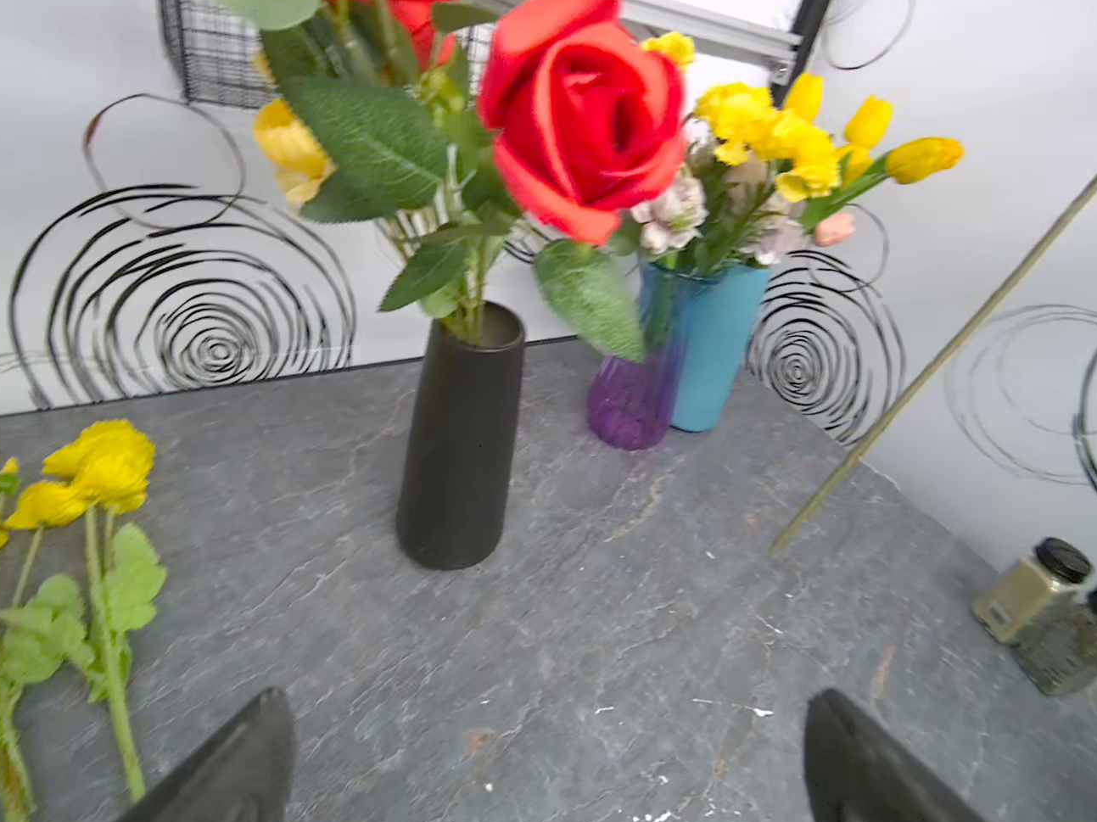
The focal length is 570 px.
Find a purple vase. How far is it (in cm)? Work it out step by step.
Pixel: (634, 388)
Edge pixels: (618, 447), (668, 271)
Size in the image = sqrt((668 - 618)^2 + (447 - 271)^2) = 183 px
Actual size: about 20.7 cm
Depth = focal length * actual size / size in the image = 570 * 20.7 / 183 = 64.5 cm
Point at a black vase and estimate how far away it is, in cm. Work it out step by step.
Pixel: (464, 423)
Edge pixels: (411, 428), (513, 443)
Size in the image = sqrt((513 - 411)^2 + (443 - 428)^2) = 103 px
Actual size: about 8.0 cm
Depth = focal length * actual size / size in the image = 570 * 8.0 / 103 = 44.3 cm
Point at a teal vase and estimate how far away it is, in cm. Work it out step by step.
Pixel: (719, 317)
Edge pixels: (681, 430), (735, 266)
Size in the image = sqrt((735 - 681)^2 + (430 - 266)^2) = 173 px
Actual size: about 21.0 cm
Depth = focal length * actual size / size in the image = 570 * 21.0 / 173 = 69.2 cm
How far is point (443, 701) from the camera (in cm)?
41.4
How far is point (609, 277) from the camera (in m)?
0.229
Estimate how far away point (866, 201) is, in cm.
79.6
